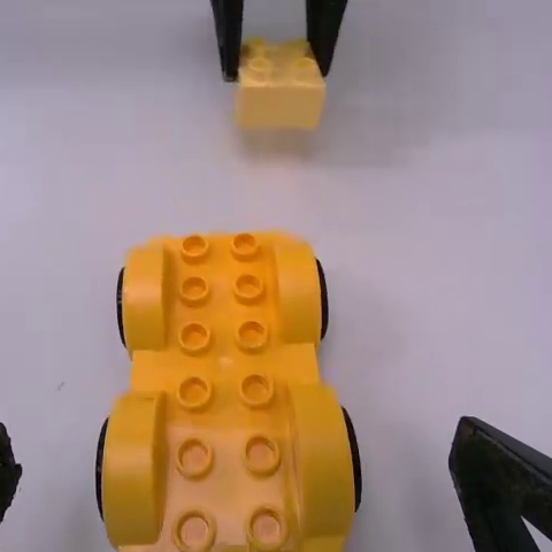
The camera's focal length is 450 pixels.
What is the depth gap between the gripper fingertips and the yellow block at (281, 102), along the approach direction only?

Around 115 mm forward.

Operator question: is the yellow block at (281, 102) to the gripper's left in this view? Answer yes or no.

No

